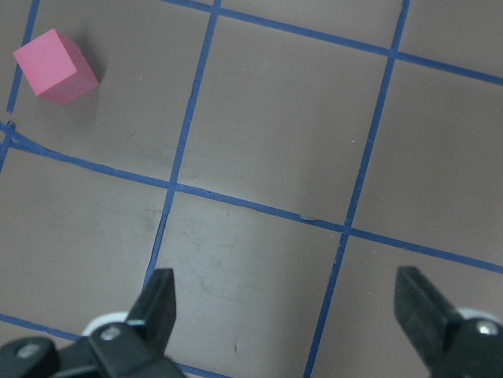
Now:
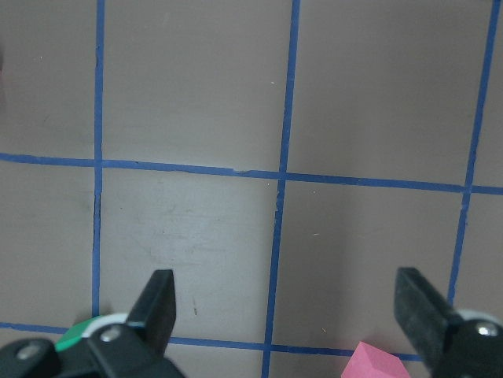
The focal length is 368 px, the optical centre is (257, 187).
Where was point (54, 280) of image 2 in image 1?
[102, 292]
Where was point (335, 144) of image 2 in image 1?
[402, 209]
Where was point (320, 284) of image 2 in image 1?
[364, 344]
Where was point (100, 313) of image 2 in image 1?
hidden
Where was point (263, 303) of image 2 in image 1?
[304, 353]
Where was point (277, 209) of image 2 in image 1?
[335, 261]
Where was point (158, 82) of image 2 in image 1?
[245, 121]
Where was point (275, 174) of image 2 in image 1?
[340, 227]
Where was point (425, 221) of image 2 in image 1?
[477, 300]
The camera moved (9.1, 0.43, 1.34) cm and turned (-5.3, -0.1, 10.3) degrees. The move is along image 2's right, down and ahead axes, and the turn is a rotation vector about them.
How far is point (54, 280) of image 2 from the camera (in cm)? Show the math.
In image 1: (102, 292)
Lens distortion: small
Corrected for the turn = (102, 292) rotated by (5.3, 0.1, -10.3) degrees = (124, 281)
Shift in x = 124 − 54 = 70 px
Pixels from centre = 124 − 257 = -133 px
Depth = (focal length × move right − pixels from centre × move ahead) / shift = (368 × 9.1 − (-133) × 1.34) / 70 = (3348.8 − (-178.22)) / 70 = 3527.02 / 70 = 50.4 cm
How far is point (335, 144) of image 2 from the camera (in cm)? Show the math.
In image 1: (402, 209)
Lens distortion: small
Corrected for the turn = (402, 209) rotated by (5.3, 0.1, -10.3) degrees = (402, 149)
Shift in x = 402 − 335 = 67 px
Pixels from centre = 402 − 257 = 145 px
Depth = (focal length × move right − pixels from centre × move ahead) / shift = (368 × 9.1 − 145 × 1.34) / 67 = (3348.8 − 194.3) / 67 = 3154.5 / 67 = 47.1 cm
